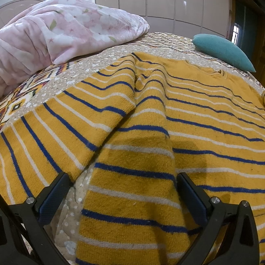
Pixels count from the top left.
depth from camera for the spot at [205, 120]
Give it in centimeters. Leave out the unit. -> 15.5
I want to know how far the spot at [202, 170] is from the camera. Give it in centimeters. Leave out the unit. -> 11.2
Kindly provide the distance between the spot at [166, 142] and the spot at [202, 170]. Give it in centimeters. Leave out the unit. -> 5.1
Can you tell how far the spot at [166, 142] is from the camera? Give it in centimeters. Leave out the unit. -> 11.0
